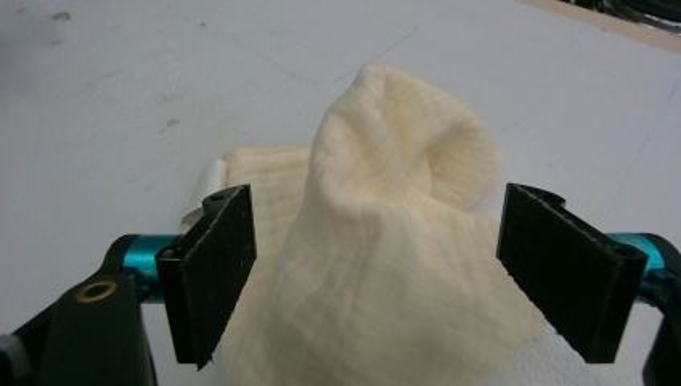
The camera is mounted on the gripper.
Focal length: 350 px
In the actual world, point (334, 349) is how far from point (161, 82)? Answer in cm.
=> The 3D distance between point (334, 349) and point (161, 82) comes to 26.4 cm.
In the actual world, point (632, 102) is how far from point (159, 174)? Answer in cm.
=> The 3D distance between point (632, 102) and point (159, 174) comes to 33.3 cm.
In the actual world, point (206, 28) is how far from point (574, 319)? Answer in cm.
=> The 3D distance between point (206, 28) and point (574, 319) comes to 37.0 cm.
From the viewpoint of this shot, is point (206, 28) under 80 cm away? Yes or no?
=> Yes
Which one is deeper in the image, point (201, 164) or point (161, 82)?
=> Out of point (161, 82) and point (201, 164), the one further from the camera is point (161, 82).
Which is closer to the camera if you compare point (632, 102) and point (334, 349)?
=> Of point (632, 102) and point (334, 349), the shallower in depth is point (334, 349).
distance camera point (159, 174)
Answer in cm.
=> From where the picture was taken, point (159, 174) is about 22.1 cm away.
